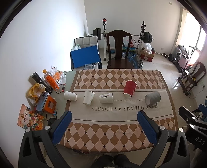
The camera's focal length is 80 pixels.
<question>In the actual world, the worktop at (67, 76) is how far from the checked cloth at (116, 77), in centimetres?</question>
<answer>roughly 48.7 centimetres</answer>
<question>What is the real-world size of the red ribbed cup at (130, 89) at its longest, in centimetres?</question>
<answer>roughly 13.3 centimetres</answer>
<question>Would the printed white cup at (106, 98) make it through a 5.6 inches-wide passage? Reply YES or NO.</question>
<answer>YES</answer>
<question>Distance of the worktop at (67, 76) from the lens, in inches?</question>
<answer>roughly 29.5 inches</answer>
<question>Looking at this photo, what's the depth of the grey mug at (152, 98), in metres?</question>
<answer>roughly 0.474 metres</answer>
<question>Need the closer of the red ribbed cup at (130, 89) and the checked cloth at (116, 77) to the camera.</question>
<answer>the red ribbed cup</answer>
